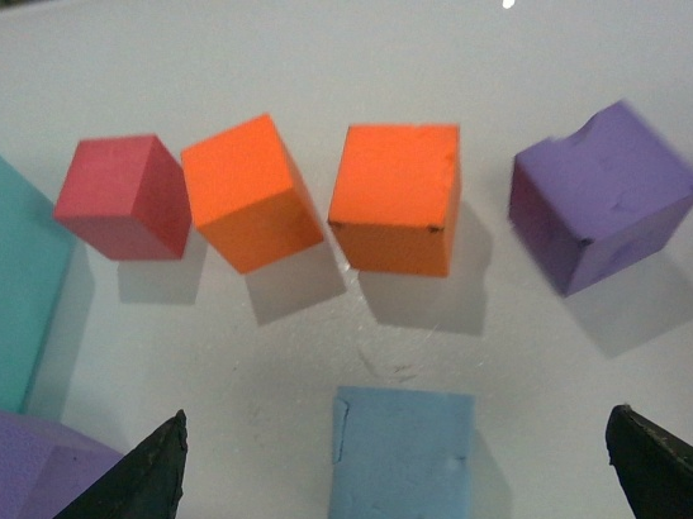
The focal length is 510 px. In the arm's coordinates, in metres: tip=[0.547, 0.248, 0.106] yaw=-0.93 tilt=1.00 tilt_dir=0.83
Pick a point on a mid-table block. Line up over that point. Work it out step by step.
Mid-table block: at (403, 467)
Where the gripper would land: (432, 486)
Gap right in the picture: about -0.011 m
Gap up in the picture: about 0.007 m
Picture right, in the arm's axes = (cos(yaw), sin(yaw)) = (cos(-0.93), sin(-0.93)) = (0.598, -0.802)
Picture up, in the arm's axes = (-sin(yaw), cos(yaw)) = (0.802, 0.598)
Move = gap right * picture right + gap up * picture up = -0.011 * (0.598, -0.802) + 0.007 * (0.802, 0.598) = (-0.001, 0.013) m
Target = tip + move = (0.547, 0.248) + (-0.001, 0.013) = (0.546, 0.261) m
Length of the move = sqrt((-0.001)^2 + 0.013^2) = 0.013 m
Lined up already (within 0.02 m)? 0.013 < 0.02, so yes
